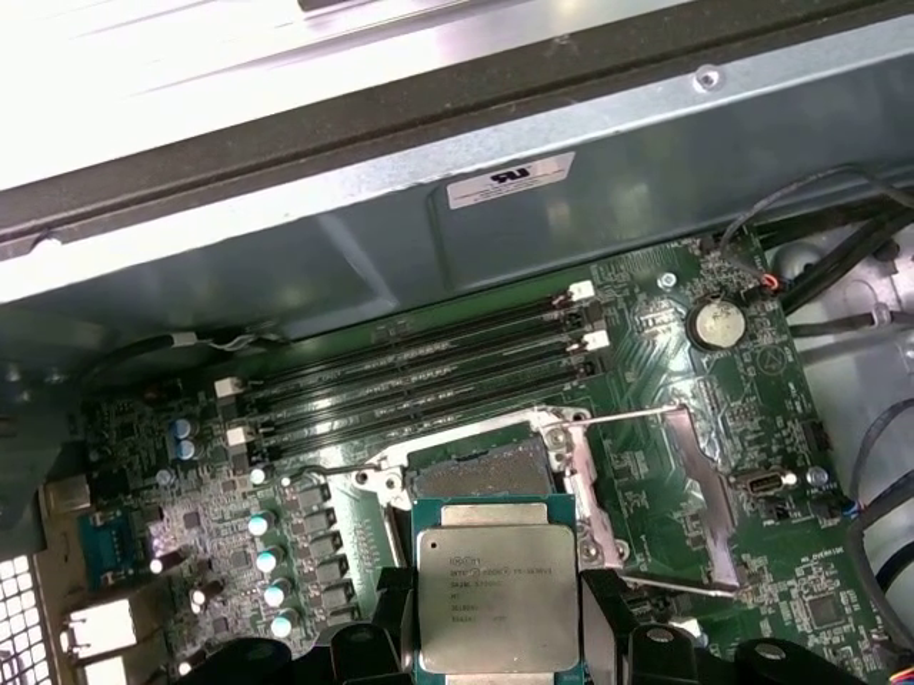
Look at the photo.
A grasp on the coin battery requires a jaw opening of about 2.4 cm.
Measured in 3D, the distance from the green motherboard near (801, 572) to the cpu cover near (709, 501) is 4.7 cm.
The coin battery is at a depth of 23.3 cm.
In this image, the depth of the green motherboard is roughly 22.7 cm.
